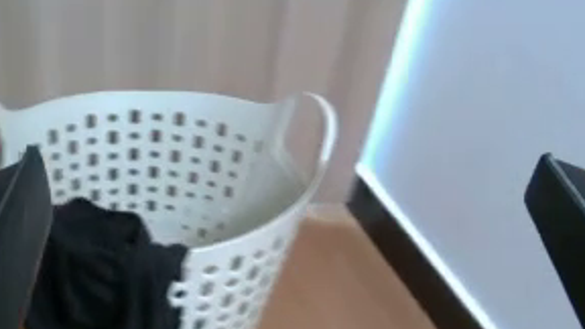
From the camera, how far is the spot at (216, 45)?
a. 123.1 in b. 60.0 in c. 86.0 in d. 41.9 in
d. 41.9 in
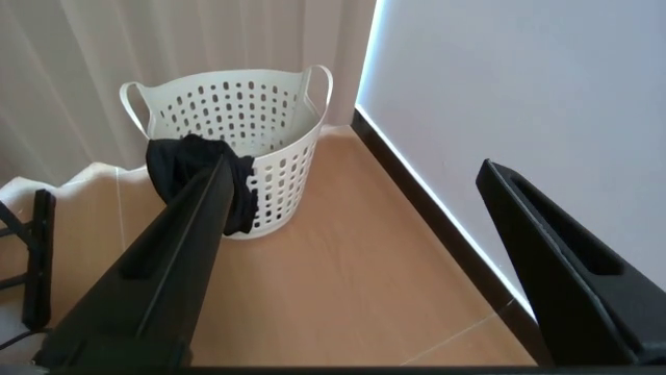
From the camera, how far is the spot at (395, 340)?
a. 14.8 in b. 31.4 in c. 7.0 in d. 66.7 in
b. 31.4 in
